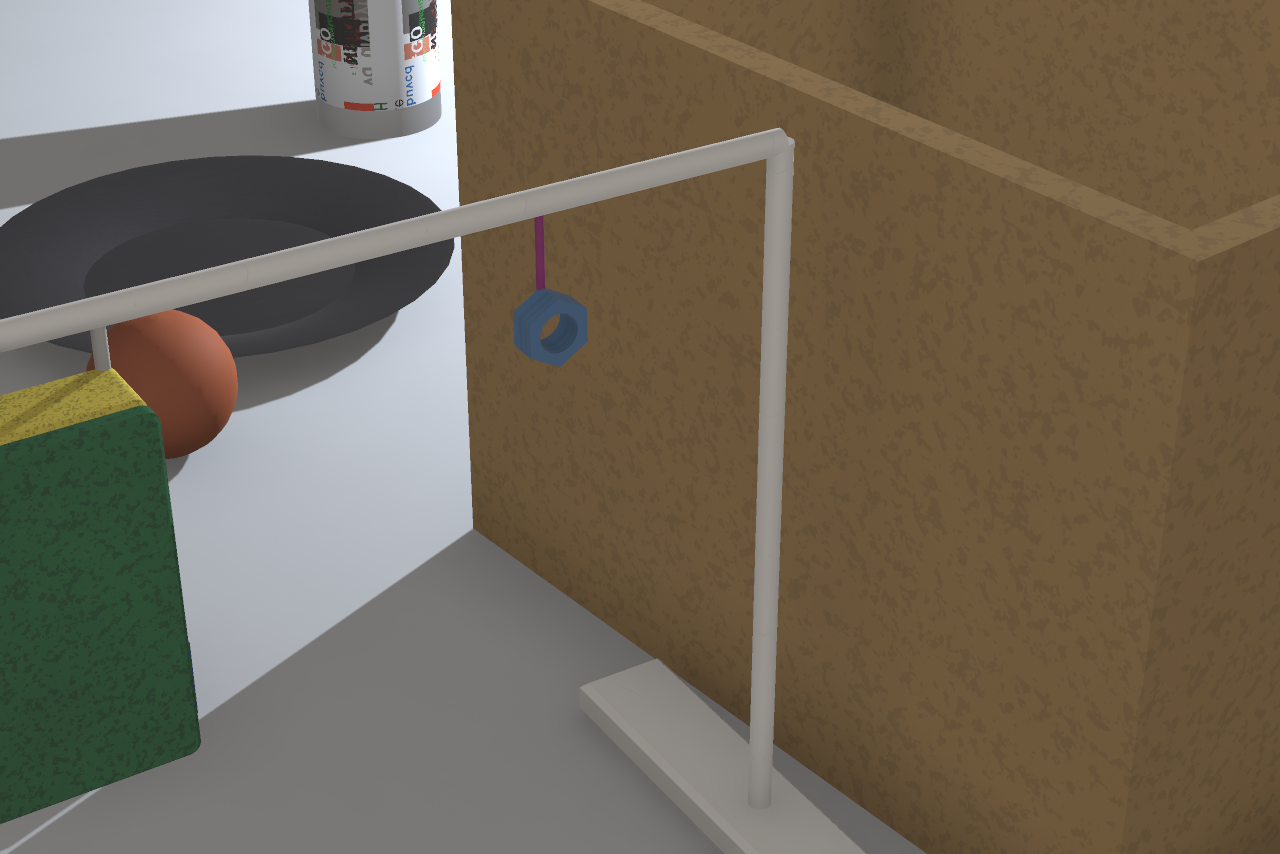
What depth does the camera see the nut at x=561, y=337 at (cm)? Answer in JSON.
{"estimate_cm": 56.9}
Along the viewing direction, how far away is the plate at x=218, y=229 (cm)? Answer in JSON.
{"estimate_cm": 105.6}
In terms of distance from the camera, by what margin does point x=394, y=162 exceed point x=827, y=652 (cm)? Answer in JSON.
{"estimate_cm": 43.8}
